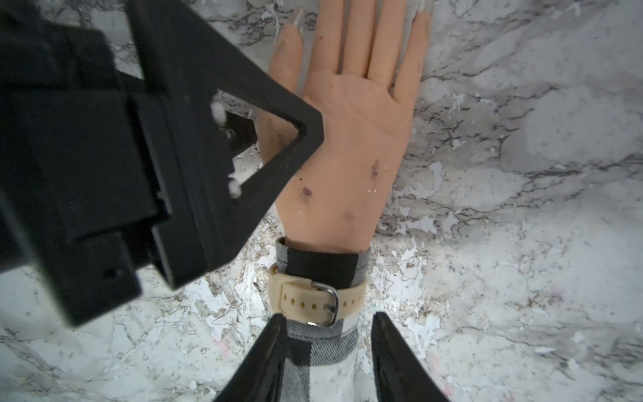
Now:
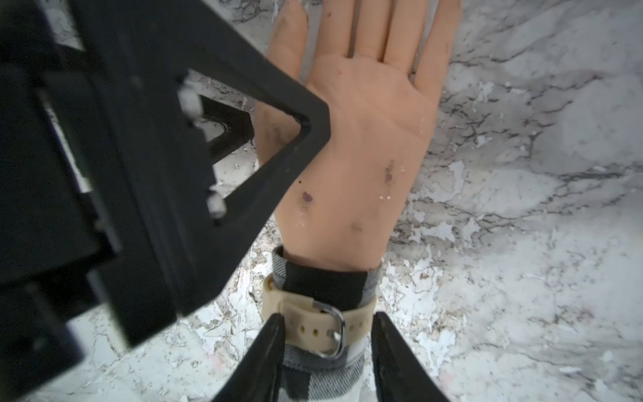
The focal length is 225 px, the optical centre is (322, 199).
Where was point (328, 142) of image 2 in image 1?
[322, 144]
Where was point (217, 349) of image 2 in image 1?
[224, 336]
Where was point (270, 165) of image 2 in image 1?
[272, 162]
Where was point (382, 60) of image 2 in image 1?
[366, 76]
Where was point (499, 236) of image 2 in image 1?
[476, 228]
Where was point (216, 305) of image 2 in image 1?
[224, 294]
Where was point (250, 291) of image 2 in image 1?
[254, 282]
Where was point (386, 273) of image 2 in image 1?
[376, 263]
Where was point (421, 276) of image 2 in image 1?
[407, 265]
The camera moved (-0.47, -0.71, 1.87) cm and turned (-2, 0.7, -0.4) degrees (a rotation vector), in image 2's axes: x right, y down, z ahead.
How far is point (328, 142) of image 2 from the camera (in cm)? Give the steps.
Match in image 1: (322, 144)
Lens distortion: small
With the camera's turn undone = (322, 144) rotated by (2, -0.7, 0.4) degrees = (320, 136)
Disparity in x = 320 - 328 = -8 px, too small to triangulate
Depth ≈ 9.7 cm
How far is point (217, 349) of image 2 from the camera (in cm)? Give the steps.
Match in image 1: (224, 336)
Lens distortion: small, but non-square pixels can throw off triangulation
Depth ≈ 17.0 cm
